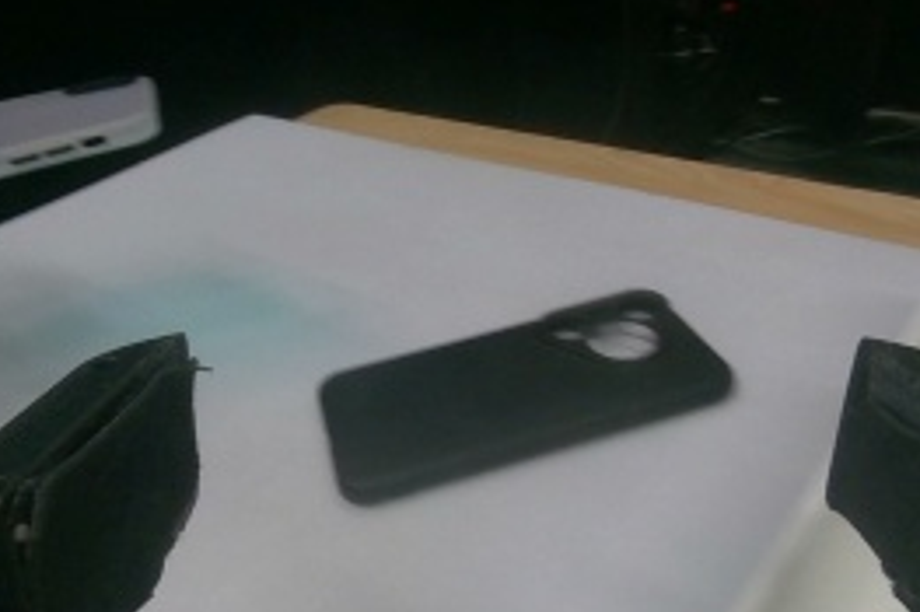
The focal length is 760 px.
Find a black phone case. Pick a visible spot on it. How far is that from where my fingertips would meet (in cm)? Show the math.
Where the fingertips would meet: pixel (495, 378), depth ≈ 11.2 cm
Black phone case: pixel (519, 393), depth ≈ 30.9 cm
Ahead = object depth - fingertip depth = 30.9 - 11.2 = 19.7 cm
Right of the fingertips ≈ 2.5 cm
Down from the fingertips ≈ 1.8 cm
Distance = sqrt(ahead^2 + right^2 + down^2) = sqrt(19.7^2 + 2.5^2 + 1.8^2) = 19.9 cm
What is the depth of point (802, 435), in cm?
28.2
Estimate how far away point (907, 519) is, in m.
0.081
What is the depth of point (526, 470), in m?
0.287
